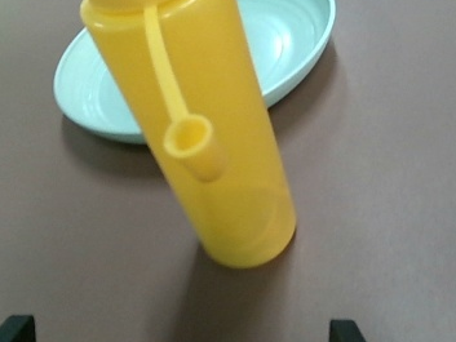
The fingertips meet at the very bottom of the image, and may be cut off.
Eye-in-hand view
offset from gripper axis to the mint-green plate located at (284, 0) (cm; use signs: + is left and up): [-6, 14]
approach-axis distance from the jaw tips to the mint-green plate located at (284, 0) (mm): 226
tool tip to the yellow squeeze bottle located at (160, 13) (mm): 100
